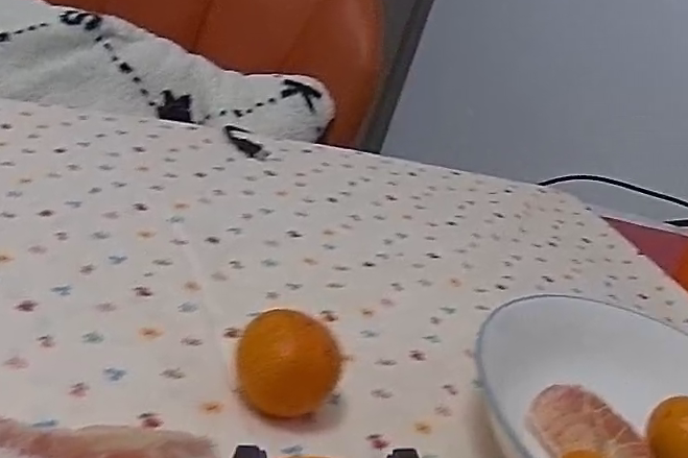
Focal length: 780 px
> On which side should I place a label so it sits over the peeled pink citrus segment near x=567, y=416, right or left?
right
> Would turning the camera left swing it away from or toward the peeled pink citrus segment?
away from
